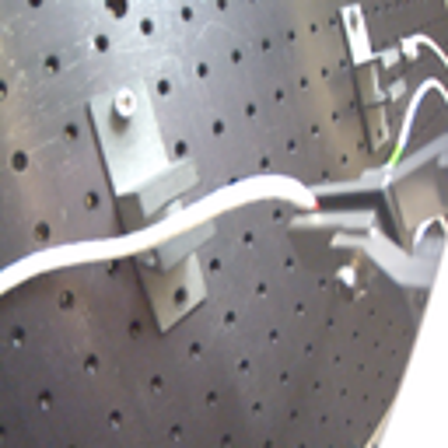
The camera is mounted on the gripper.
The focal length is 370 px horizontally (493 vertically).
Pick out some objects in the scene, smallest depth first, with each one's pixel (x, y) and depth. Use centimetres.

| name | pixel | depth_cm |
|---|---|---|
| white cable | [257, 187] | 12.7 |
| gray metal bracket | [148, 187] | 13.9 |
| silver screw | [124, 99] | 15.5 |
| gray metal bracket | [372, 96] | 27.2 |
| white cable | [411, 47] | 31.1 |
| white cable | [428, 85] | 33.6 |

